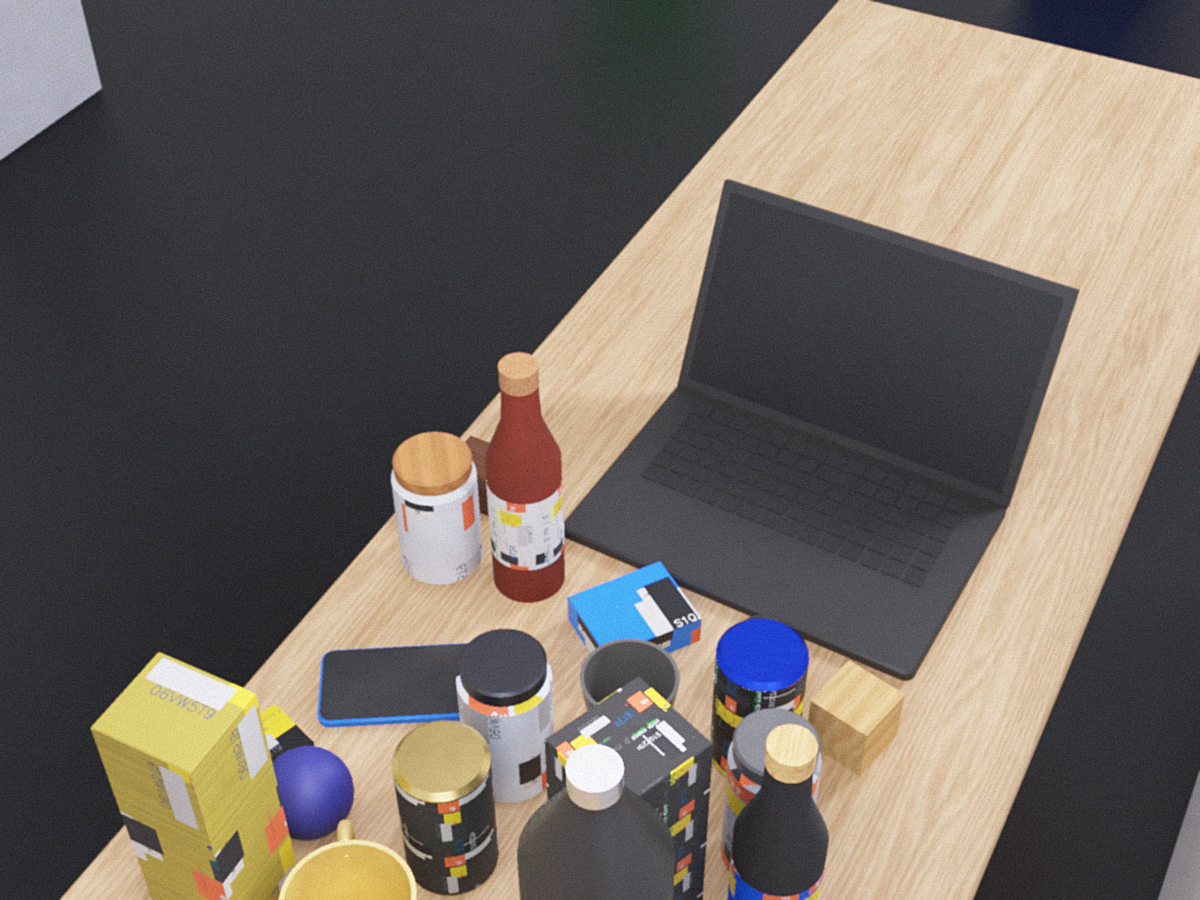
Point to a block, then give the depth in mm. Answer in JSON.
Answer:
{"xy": [855, 717], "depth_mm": 1211}

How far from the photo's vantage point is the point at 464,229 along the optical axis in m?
3.014

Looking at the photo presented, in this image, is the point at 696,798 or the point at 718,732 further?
the point at 718,732

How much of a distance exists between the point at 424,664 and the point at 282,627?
42.10 inches

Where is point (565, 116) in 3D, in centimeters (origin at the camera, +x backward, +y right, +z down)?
(-329.0, -6.9, -66.5)

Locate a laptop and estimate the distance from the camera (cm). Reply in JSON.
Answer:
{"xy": [835, 428], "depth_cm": 147.7}

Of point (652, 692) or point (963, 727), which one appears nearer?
point (652, 692)

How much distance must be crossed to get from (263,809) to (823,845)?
365mm

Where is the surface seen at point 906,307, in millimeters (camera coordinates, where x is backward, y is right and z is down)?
(-1416, 263, -122)

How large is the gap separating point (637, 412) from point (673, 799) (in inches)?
22.72

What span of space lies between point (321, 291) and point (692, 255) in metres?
1.315

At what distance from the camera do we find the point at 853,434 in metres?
1.470

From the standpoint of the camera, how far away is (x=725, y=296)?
4.900 ft

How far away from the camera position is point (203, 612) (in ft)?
7.694

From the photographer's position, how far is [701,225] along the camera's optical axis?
1744 millimetres

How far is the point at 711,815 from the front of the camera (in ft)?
3.966

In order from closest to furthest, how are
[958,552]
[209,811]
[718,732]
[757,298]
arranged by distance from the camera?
[209,811] < [718,732] < [958,552] < [757,298]

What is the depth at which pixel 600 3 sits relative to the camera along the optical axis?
3.625 m

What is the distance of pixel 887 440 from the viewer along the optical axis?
145.6 centimetres
